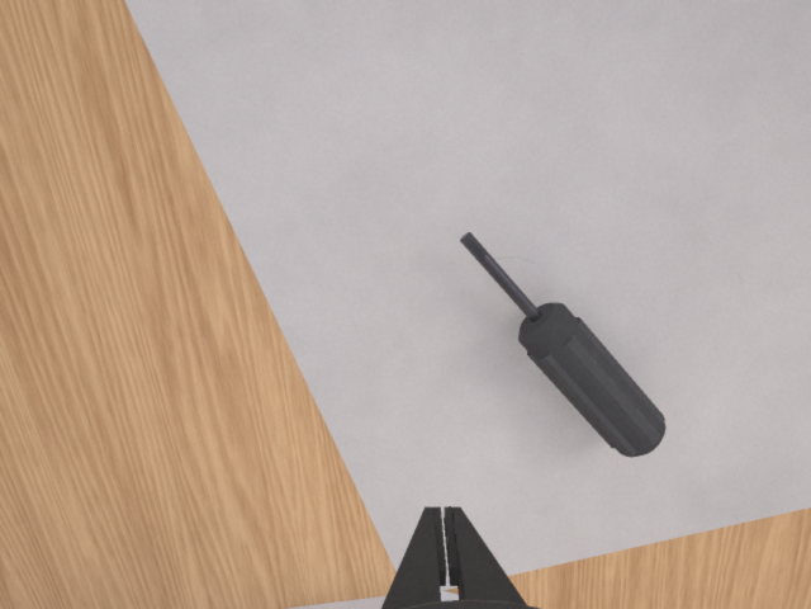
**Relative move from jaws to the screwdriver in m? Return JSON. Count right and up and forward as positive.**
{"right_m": 0.053, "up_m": 0.022, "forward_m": 0.049}

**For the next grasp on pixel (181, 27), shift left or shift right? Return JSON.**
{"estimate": "left"}

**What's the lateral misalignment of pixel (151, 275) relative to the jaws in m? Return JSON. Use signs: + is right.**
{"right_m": -0.112}

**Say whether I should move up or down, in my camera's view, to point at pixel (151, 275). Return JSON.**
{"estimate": "up"}

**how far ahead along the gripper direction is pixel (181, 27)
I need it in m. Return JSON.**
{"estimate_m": 0.081}

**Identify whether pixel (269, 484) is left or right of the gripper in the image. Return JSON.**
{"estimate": "left"}

